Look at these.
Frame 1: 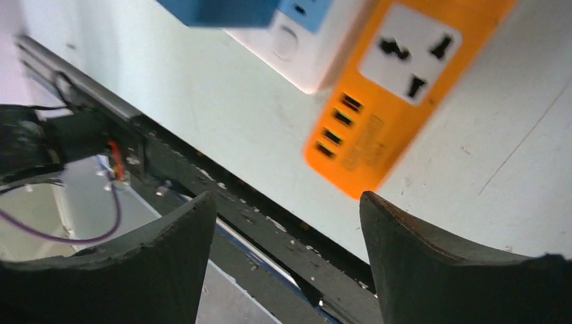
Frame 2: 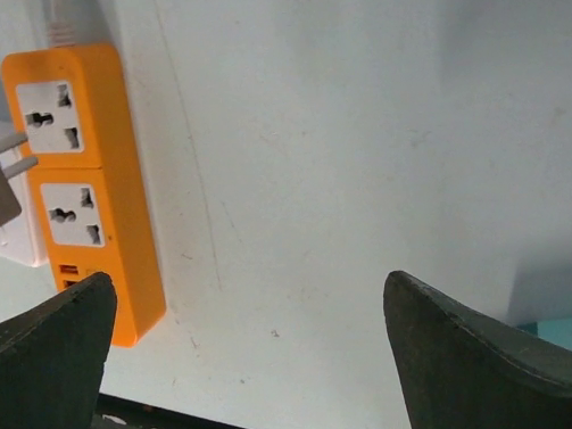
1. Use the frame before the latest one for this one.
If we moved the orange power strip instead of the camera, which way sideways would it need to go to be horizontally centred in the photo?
Left.
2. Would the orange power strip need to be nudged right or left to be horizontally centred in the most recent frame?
Right.
